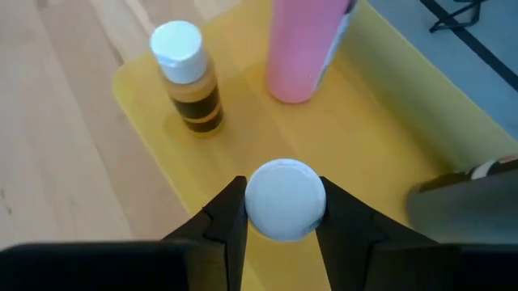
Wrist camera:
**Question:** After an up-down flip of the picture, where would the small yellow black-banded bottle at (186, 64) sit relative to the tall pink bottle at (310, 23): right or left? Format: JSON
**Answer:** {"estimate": "left"}

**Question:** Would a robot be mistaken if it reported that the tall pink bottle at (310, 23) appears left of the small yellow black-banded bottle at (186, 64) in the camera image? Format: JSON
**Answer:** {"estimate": "yes"}

